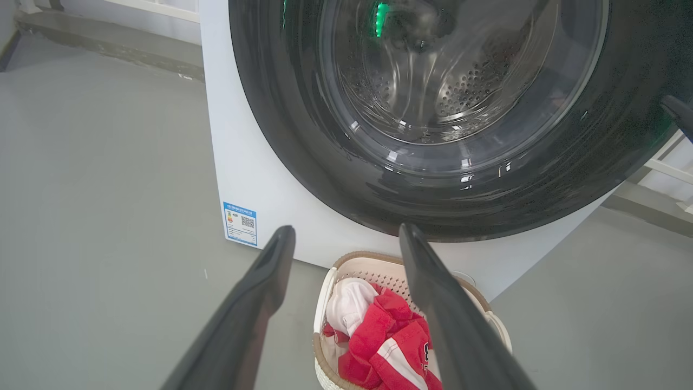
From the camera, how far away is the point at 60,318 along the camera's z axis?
1.384 ft

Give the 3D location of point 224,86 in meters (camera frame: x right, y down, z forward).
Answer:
(-0.175, -0.174, 0.381)

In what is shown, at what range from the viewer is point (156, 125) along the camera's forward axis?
0.834 m

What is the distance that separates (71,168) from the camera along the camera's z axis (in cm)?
63.2

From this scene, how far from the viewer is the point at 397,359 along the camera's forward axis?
0.432m

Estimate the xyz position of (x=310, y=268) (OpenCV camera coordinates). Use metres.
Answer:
(-0.083, 0.146, 0.632)

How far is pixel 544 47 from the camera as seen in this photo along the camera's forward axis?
0.309 metres

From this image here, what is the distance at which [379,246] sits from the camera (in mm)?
551

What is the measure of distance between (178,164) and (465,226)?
29.54 inches

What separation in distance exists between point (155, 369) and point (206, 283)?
0.538 ft

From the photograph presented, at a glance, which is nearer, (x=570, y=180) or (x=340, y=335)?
(x=570, y=180)

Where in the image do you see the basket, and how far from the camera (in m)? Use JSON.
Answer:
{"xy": [347, 259], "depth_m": 0.504}

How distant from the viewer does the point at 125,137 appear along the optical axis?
2.480ft

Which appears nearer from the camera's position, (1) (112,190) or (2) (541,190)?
(2) (541,190)

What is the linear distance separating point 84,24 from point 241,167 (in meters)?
1.404

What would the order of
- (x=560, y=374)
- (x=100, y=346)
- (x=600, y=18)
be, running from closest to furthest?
(x=600, y=18) < (x=100, y=346) < (x=560, y=374)

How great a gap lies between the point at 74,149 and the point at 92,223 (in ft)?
0.926

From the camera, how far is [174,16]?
3.646ft
